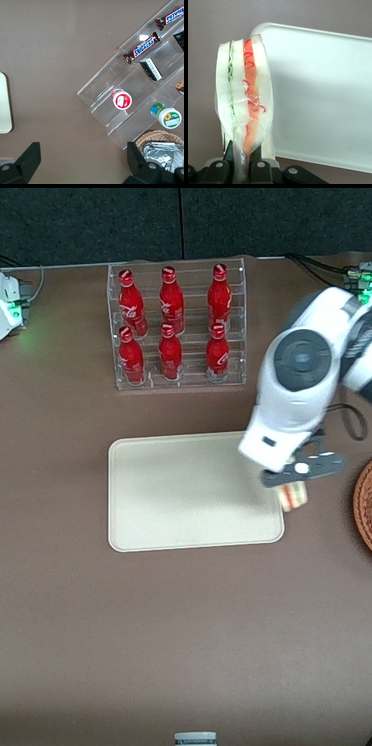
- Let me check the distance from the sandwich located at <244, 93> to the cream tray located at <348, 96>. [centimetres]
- 27.5 cm
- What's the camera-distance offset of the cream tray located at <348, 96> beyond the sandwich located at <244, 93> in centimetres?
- 22.3 cm
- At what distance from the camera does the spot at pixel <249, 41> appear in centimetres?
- 19.2 cm
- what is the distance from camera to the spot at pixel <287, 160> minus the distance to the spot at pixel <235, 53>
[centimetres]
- 23.9 cm
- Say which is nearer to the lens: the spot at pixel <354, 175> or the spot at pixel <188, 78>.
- the spot at pixel <188, 78>
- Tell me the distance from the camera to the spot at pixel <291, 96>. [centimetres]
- 38.4 cm
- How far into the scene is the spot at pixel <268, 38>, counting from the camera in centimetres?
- 35.2 cm
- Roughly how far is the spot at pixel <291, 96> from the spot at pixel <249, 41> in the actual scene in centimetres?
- 20.8 cm
